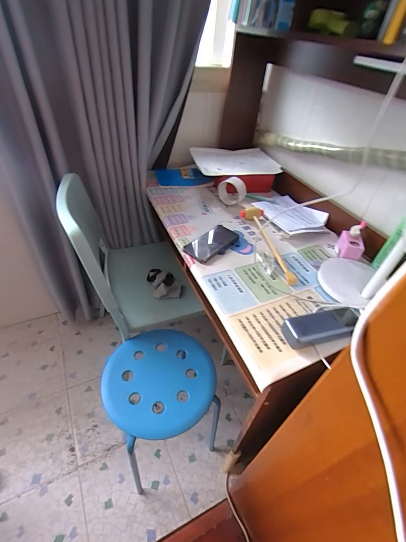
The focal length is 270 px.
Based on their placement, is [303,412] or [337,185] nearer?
[303,412]

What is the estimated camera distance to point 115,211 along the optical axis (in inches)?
42.83

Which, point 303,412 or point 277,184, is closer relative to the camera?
point 303,412

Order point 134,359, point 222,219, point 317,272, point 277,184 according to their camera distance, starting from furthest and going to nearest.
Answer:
point 277,184 → point 222,219 → point 134,359 → point 317,272

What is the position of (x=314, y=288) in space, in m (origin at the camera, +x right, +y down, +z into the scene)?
(0.277, 0.043, 0.679)

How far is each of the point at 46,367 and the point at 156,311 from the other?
2.310 feet

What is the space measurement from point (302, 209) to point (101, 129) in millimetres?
719

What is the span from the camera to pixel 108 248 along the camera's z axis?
1147 millimetres

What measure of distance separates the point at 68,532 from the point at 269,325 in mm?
942

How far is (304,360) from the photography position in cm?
52.3

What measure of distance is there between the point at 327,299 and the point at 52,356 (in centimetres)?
126.3

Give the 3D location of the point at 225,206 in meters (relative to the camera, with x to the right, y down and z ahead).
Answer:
(0.080, -0.230, 0.973)

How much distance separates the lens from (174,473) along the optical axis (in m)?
0.994

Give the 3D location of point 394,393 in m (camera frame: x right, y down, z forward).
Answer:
(0.190, 0.121, 0.271)

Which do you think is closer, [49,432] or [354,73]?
[354,73]

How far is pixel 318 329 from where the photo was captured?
53.6cm

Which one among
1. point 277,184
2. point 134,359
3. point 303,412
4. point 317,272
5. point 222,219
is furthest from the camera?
point 277,184

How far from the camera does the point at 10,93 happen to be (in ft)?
2.489

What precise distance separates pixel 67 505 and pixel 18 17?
55.03 inches

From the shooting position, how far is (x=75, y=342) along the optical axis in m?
1.379

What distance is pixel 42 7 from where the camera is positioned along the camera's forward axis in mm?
699

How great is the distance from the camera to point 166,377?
2.544 ft

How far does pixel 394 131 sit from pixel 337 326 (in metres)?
0.570
